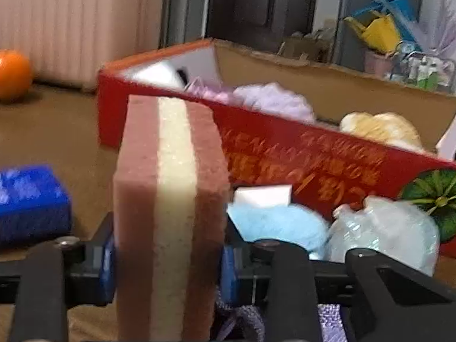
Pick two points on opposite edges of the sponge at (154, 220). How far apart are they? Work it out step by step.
Physical size ~ 2.7 cm
Edge pixels: (114, 220), (224, 220)
Size in the image = 224 - 114 = 110 px
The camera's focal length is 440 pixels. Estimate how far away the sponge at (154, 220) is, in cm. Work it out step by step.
Distance = focal length * physical size / size in the image = 440 * 2.7 / 110 = 10.8 cm
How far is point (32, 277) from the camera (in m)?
0.080
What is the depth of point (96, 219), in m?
0.285
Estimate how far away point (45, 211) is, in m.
0.247
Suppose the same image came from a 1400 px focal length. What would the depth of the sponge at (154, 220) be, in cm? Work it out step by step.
Distance = focal length * physical size / size in the image = 1400 * 2.7 / 110 = 34.4 cm
